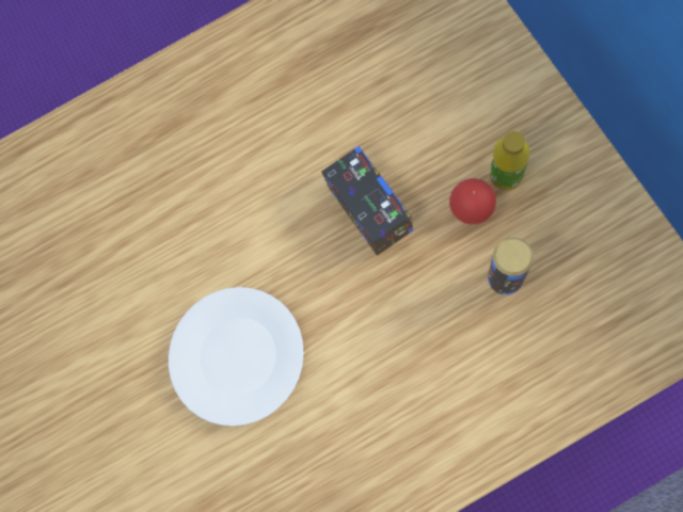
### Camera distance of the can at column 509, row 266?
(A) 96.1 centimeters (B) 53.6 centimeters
A

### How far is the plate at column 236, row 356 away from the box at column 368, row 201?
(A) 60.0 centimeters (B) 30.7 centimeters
B

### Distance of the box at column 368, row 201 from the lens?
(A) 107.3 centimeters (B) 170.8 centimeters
A

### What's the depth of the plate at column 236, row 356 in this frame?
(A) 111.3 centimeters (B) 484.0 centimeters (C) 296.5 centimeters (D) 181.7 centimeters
A

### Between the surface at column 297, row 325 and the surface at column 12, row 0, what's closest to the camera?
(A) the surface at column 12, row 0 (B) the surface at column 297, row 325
B

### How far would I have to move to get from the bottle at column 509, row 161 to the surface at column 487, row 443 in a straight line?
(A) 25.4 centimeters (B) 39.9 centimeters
B

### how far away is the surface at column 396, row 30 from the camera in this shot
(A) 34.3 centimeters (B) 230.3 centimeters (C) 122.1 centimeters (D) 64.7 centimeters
C

